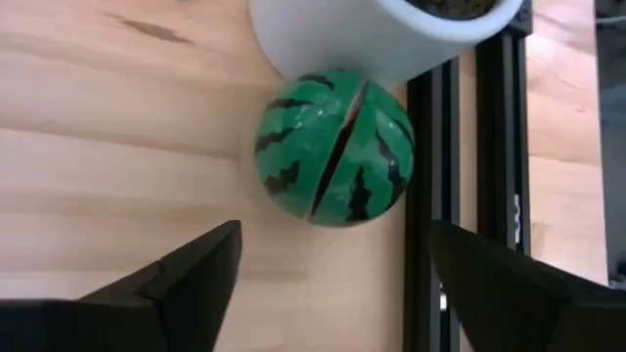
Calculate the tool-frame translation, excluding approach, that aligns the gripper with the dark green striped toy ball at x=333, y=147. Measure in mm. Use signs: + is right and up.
(-3, 29)

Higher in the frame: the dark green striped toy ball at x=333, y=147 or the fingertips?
the dark green striped toy ball at x=333, y=147

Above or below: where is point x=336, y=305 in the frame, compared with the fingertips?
below

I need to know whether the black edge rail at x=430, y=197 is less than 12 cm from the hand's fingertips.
yes

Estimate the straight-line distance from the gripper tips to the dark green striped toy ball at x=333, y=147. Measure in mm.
30

